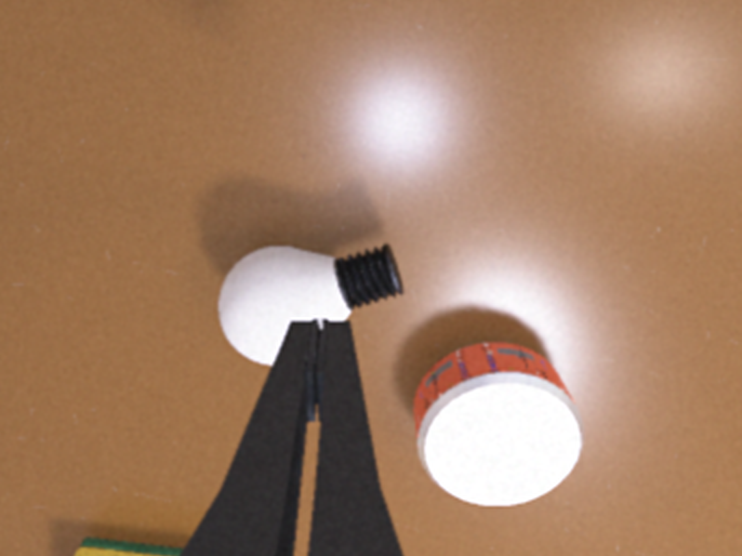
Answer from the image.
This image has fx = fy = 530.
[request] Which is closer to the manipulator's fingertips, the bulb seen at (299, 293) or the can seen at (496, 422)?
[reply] bulb
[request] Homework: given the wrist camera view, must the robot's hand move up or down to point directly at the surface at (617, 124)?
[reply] up
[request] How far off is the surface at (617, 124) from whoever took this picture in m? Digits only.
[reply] 0.247
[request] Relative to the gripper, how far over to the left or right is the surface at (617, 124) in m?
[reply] right: 0.133
